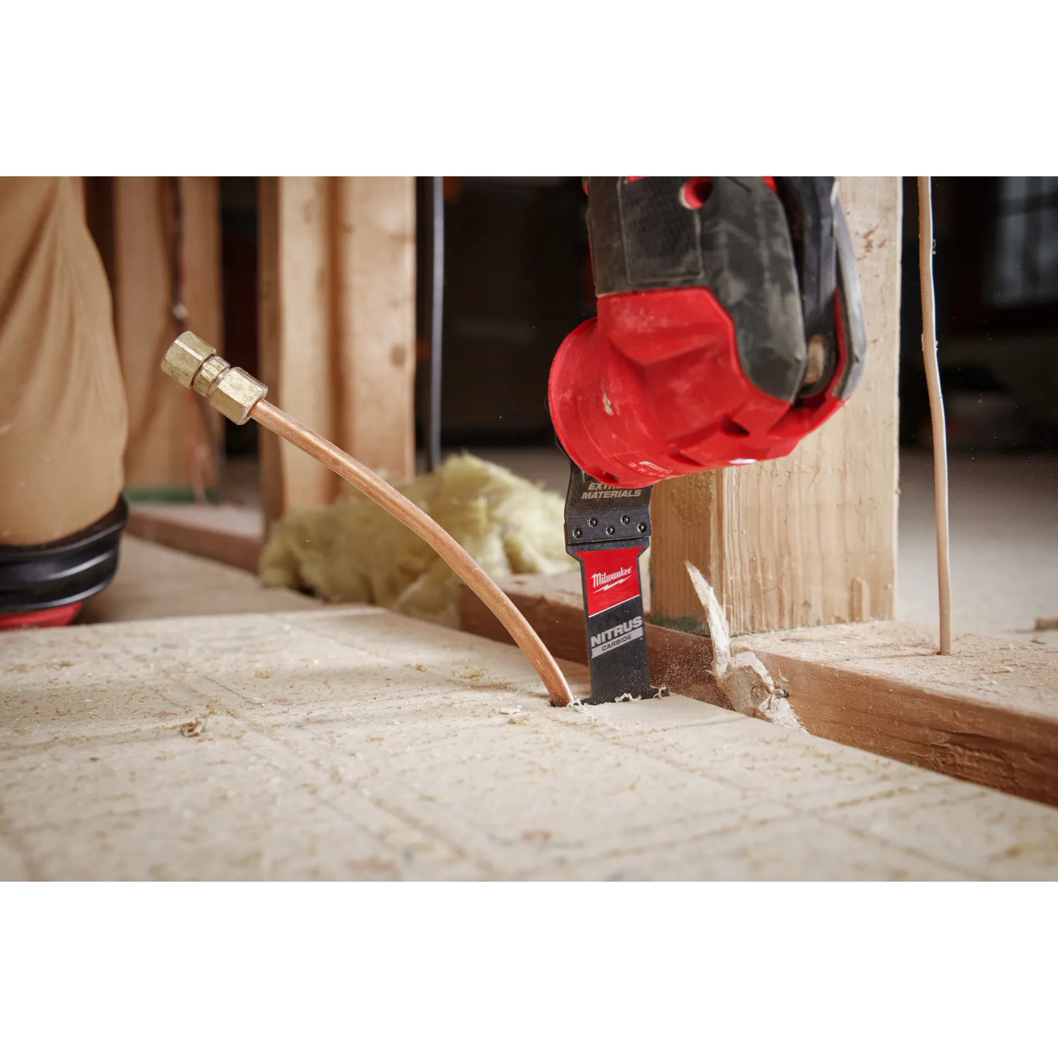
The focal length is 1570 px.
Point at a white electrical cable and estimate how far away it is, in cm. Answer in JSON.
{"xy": [936, 392], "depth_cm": 86.4}
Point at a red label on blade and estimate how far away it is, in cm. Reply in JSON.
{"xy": [609, 576], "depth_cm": 88.5}
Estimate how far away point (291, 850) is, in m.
0.695
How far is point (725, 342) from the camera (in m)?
0.713
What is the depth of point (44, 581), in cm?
115.0
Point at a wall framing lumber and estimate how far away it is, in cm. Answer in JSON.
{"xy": [809, 491], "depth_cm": 94.1}
